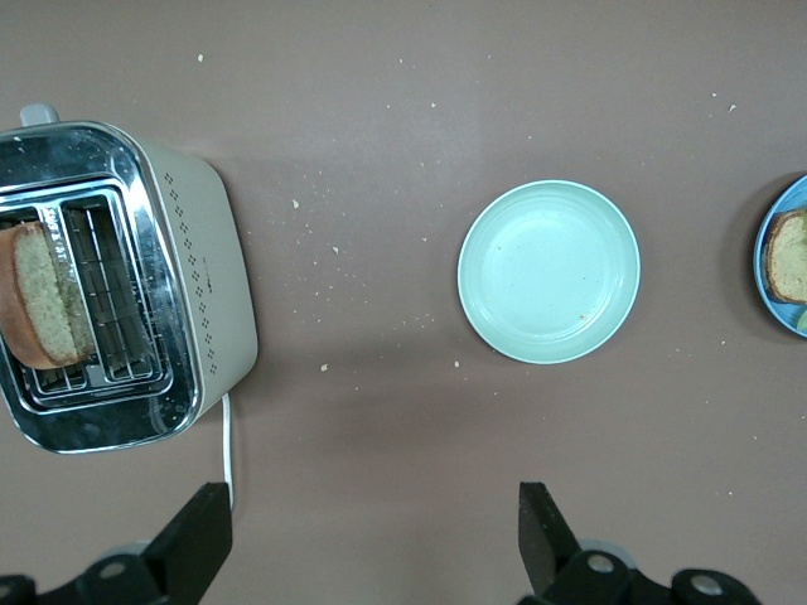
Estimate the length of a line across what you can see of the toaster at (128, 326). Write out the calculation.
Physical span ≈ 23.7 cm
Edge pixels: (128, 135), (128, 446)
Apparent span = 446 − 135 = 311 px
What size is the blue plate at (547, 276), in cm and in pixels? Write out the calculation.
Physical span ≈ 19.9 cm
Edge pixels: (483, 338), (615, 206)
Apparent span = √((615 − 483)² + (338 − 206)²) = 187 px
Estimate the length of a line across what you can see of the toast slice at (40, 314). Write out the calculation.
Physical span ≈ 9.9 cm
Edge pixels: (13, 227), (57, 367)
Apparent span = √((57 − 13)² + (367 − 227)²) = 147 px
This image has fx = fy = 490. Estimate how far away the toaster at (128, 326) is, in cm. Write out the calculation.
Depth = focal length × physical span / apparent span = 490 × 23.7 / 311 = 37.3 cm
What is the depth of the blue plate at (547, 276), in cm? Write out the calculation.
Depth = focal length × physical span / apparent span = 490 × 19.9 / 187 = 52.1 cm
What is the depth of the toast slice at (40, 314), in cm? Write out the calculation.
Depth = focal length × physical span / apparent span = 490 × 9.9 / 147 = 33.0 cm
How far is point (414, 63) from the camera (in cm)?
51.2
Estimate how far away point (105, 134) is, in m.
0.346
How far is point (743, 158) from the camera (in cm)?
53.3
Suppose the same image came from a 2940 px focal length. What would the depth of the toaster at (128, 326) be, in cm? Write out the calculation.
Depth = focal length × physical span / apparent span = 2940 × 23.7 / 311 = 224.0 cm
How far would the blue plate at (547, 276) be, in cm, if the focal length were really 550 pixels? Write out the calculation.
Depth = focal length × physical span / apparent span = 550 × 19.9 / 187 = 58.5 cm
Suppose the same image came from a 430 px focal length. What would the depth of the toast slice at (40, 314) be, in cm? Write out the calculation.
Depth = focal length × physical span / apparent span = 430 × 9.9 / 147 = 29.0 cm
